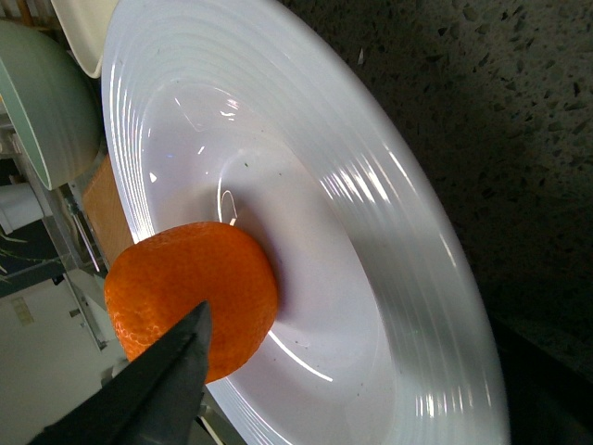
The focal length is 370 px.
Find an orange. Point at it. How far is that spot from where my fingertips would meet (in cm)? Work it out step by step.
Where the fingertips would meet: at (326, 310), depth ≈ 10.0 cm
Orange: at (188, 264), depth ≈ 14.3 cm
Ahead = object depth − fingertip depth = 14.3 − 10.0 = 4.3 cm
Right of the fingertips ≈ -5.0 cm
Down from the fingertips ≈ -0.8 cm
Straight-line distance = √(ahead² + right² + down²) = √(4.3² + (-5.0)² + (-0.8)²) = 6.6 cm
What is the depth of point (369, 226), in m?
0.075
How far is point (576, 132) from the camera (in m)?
0.069
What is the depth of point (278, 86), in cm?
7.9
